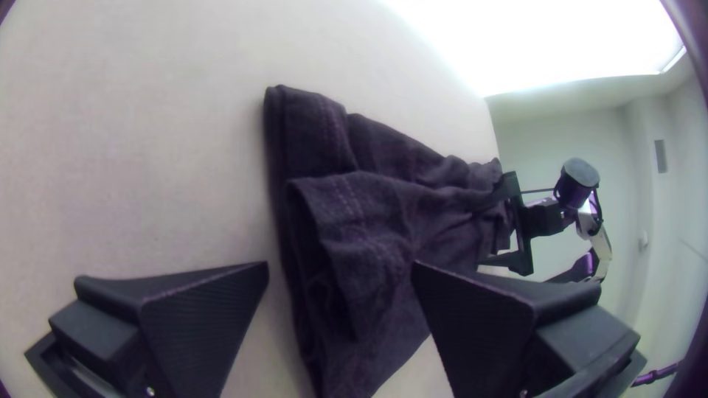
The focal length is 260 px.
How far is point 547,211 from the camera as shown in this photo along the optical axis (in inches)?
10.57

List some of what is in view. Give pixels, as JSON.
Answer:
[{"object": "t-shirt", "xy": [398, 214]}]

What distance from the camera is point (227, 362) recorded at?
2.79 inches

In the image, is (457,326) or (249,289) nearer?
(457,326)

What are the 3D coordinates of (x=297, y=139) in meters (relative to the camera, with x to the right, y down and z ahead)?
(-0.018, -0.030, 0.114)

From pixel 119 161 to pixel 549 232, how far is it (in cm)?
44.2

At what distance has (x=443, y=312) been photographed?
3.04 inches

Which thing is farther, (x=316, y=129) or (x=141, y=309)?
(x=316, y=129)

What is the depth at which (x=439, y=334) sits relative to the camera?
0.08m

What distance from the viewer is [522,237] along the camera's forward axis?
294mm

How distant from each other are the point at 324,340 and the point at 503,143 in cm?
207.6

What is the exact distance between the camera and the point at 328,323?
0.11 metres

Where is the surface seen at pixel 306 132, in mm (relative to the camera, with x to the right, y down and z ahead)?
(-14, -33, 115)

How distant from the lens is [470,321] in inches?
2.39

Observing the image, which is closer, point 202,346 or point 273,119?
point 202,346

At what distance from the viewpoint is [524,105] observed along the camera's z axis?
127.8 cm

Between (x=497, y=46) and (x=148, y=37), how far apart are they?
862 millimetres

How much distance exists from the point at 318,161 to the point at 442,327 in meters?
0.09
